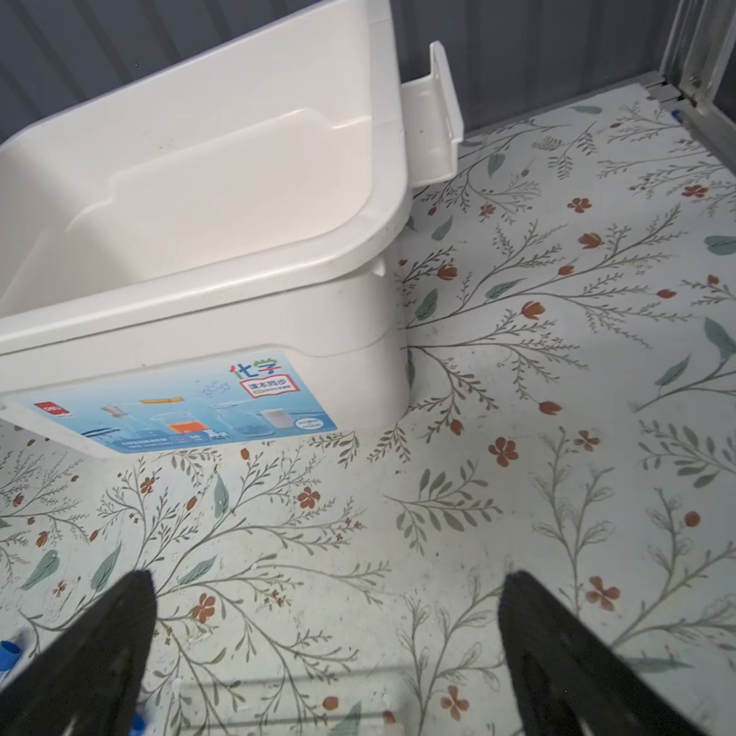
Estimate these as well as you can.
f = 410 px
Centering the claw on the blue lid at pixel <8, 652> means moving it 212 millimeters left and 203 millimeters down.
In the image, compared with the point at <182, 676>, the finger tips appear higher.
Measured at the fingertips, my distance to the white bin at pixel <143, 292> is 117 millimeters.
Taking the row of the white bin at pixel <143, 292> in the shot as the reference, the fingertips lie below it.
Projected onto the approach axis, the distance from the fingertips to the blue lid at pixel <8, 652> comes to 104 millimeters.
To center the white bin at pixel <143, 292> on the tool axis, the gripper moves 67 millimeters left and 38 millimeters up.
